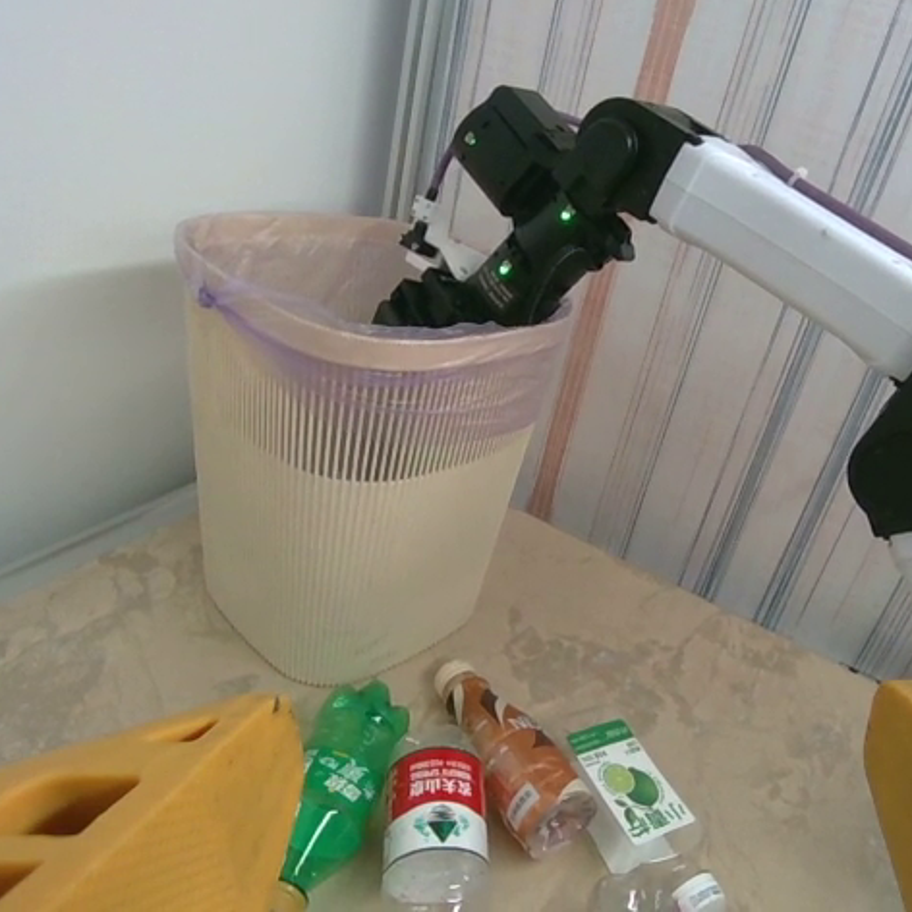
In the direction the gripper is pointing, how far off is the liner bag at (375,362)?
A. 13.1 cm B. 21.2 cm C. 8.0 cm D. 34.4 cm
D
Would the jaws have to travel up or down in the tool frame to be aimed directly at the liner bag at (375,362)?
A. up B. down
B
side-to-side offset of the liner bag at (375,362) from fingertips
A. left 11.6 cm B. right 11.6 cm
A
